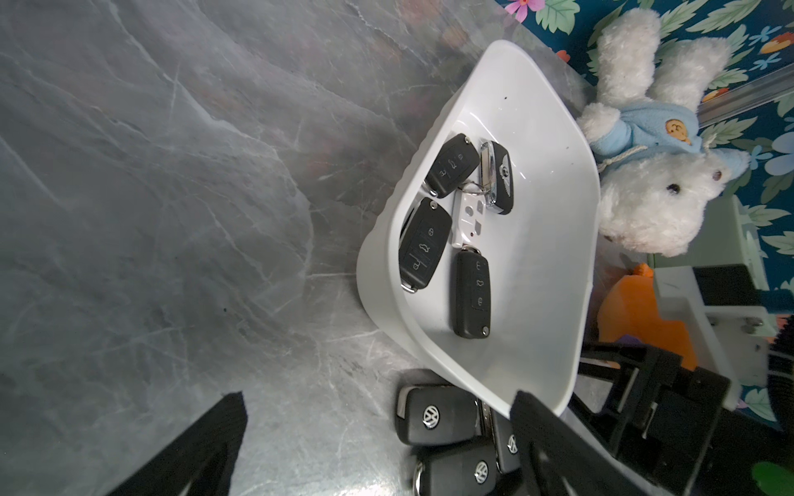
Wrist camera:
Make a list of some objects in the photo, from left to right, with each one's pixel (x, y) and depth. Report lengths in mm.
1. black car key: [424, 236]; 197 mm
2. black car key: [426, 415]; 180 mm
3. black car key: [457, 158]; 232 mm
4. black car key: [467, 469]; 190 mm
5. white key fob: [468, 209]; 240 mm
6. black car key: [472, 310]; 211 mm
7. black car key: [496, 175]; 256 mm
8. black car key: [508, 461]; 210 mm
9. white plastic bin: [540, 255]; 254 mm
10. white teddy bear: [659, 177]; 332 mm

